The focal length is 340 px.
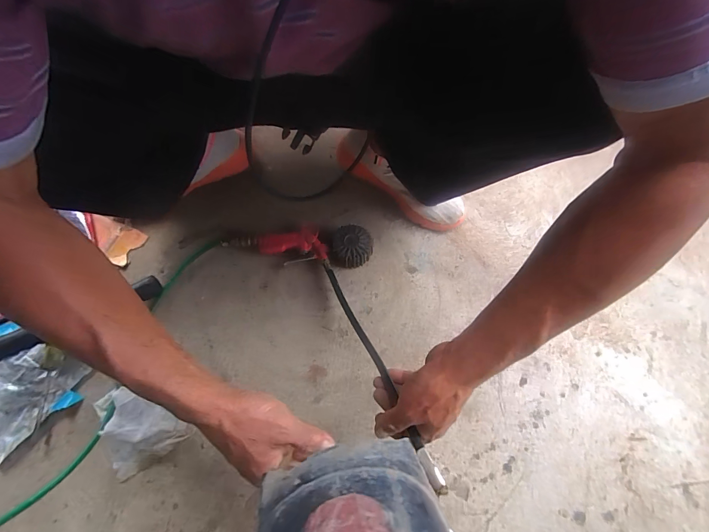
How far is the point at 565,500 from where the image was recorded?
1.500ft

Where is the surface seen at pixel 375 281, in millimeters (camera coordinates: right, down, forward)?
(36, 27, 575)

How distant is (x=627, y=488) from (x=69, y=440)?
0.776m

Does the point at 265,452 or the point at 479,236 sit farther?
the point at 479,236

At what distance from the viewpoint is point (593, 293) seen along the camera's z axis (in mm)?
267

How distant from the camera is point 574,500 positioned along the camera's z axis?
1.501 ft

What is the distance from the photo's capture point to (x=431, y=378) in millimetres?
334

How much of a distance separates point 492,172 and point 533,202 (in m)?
0.269

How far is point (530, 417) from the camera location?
0.496 meters

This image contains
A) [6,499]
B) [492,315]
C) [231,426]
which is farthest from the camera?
[6,499]

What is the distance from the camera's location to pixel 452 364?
0.329 m

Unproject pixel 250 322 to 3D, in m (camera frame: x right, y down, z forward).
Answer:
(-0.166, 0.090, 0.540)

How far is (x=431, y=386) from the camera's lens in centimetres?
33.1

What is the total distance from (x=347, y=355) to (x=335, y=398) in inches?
2.48

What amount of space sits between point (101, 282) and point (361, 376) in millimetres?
350

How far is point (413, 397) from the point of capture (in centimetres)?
34.2

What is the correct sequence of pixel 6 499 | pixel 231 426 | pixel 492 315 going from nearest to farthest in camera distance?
pixel 231 426, pixel 492 315, pixel 6 499

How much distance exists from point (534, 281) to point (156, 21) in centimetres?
35.9

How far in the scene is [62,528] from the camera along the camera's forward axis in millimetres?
430

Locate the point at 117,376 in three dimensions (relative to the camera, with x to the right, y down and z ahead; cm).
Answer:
(-19.4, 9.0, 27.6)

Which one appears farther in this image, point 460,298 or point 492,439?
point 460,298

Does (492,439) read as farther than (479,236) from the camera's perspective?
No

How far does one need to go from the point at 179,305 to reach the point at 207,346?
84 millimetres
